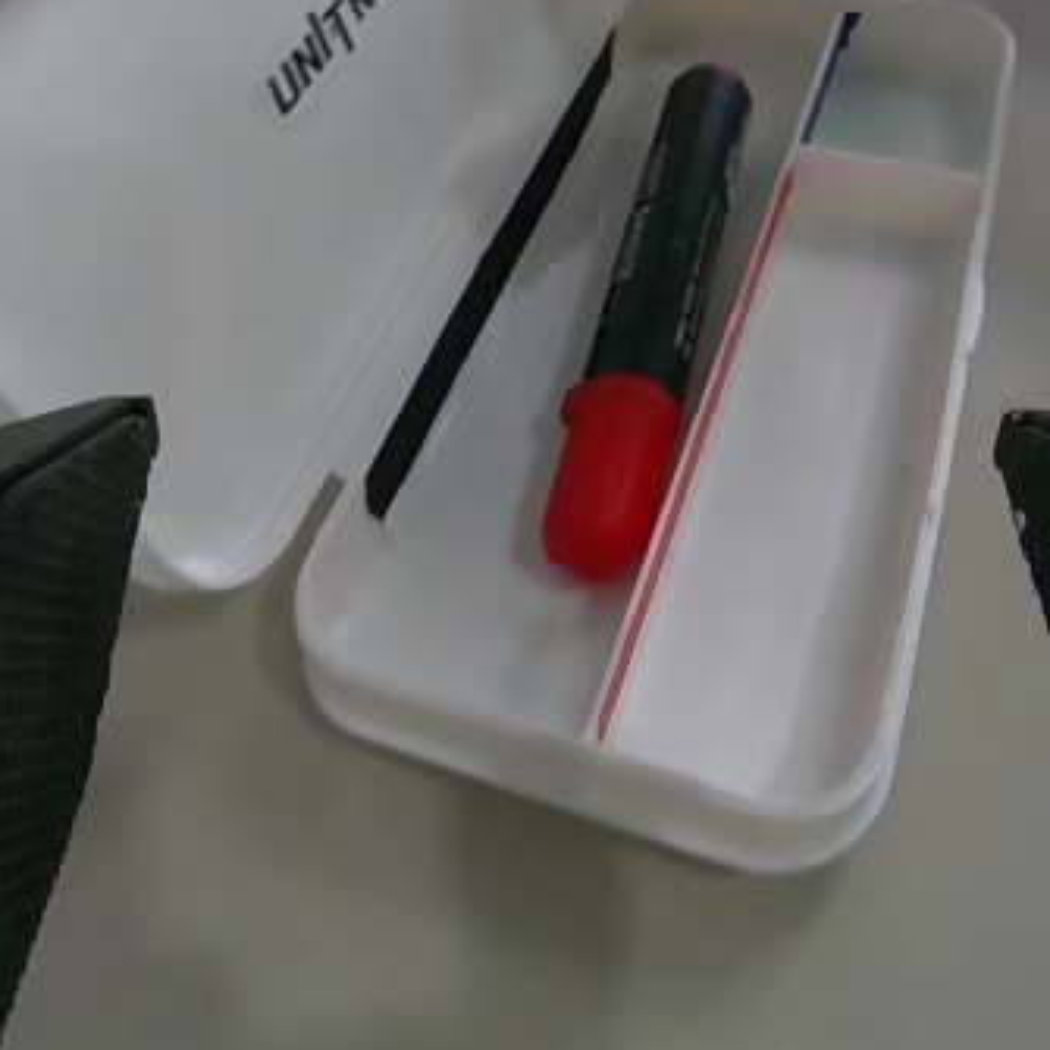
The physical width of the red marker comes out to 1.8 cm.
